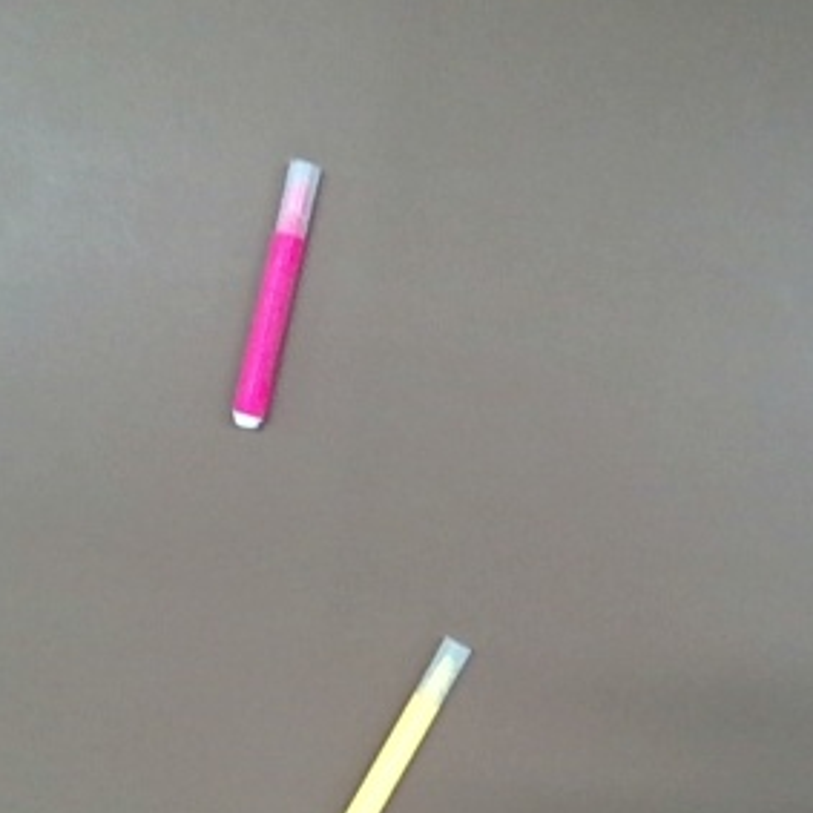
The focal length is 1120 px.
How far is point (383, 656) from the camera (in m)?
0.60
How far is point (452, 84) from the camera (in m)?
0.55
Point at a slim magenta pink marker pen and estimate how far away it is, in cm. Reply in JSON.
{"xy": [303, 176], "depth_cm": 55.6}
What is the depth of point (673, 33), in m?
0.54
